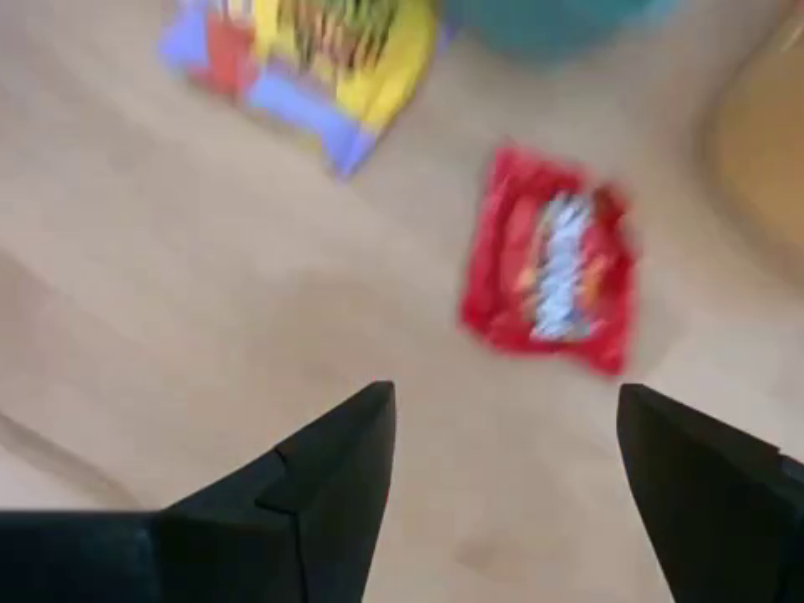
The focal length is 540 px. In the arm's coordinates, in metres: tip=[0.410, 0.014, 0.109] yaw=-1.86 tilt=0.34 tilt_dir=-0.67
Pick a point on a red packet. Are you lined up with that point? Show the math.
Red packet: at (553, 280)
Going straight down, the gripper lands at: (447, 337)
Error right in the image ≈ 0.040 m
Error up in the image ≈ 0.023 m
Image right, in the arm's axes = (cos(yaw), sin(yaw)) = (cos(-1.86), sin(-1.86)) = (-0.285, -0.958)
Image up, in the arm's axes = (-sin(yaw), cos(yaw)) = (0.958, -0.285)
Move = error right * image right + error up * image up = 0.040 * (-0.285, -0.958) + 0.023 * (0.958, -0.285) = (0.011, -0.045) m
New position = tip + move = (0.410, 0.014) + (0.011, -0.045) = (0.421, -0.031) m
Length of the move = sqrt(0.011^2 + (-0.045)^2) = 0.046 m
Lined up (within 0.02 m)? 0.046 >= 0.02, so no
